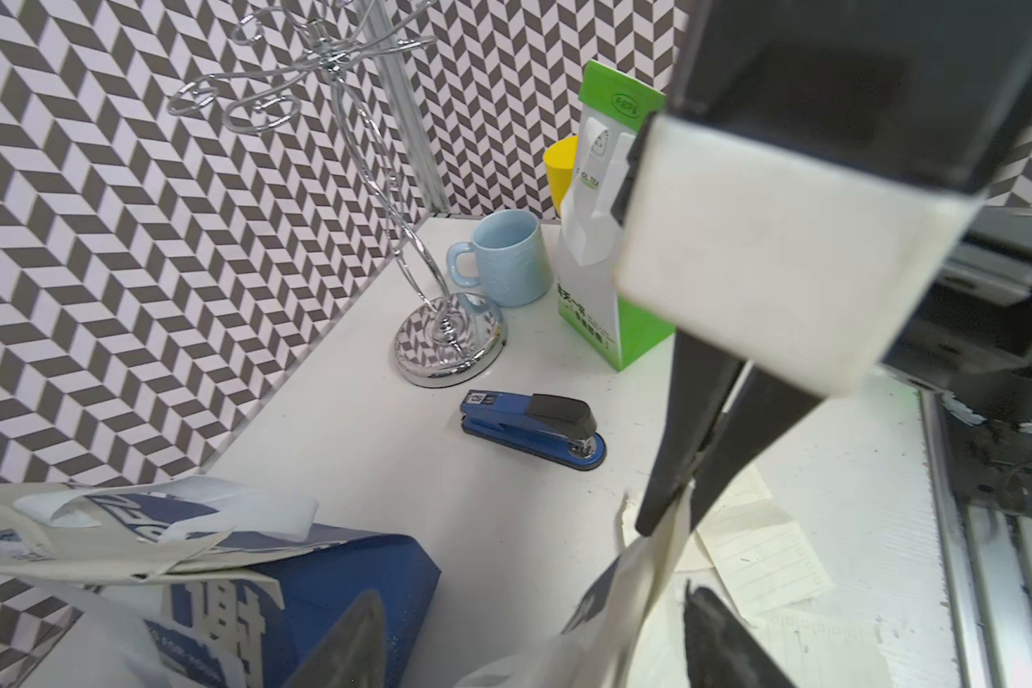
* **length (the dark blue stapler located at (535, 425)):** 147 mm
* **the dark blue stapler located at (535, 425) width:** 60 mm
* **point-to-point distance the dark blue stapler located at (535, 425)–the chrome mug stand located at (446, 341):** 192 mm
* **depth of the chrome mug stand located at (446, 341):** 594 mm
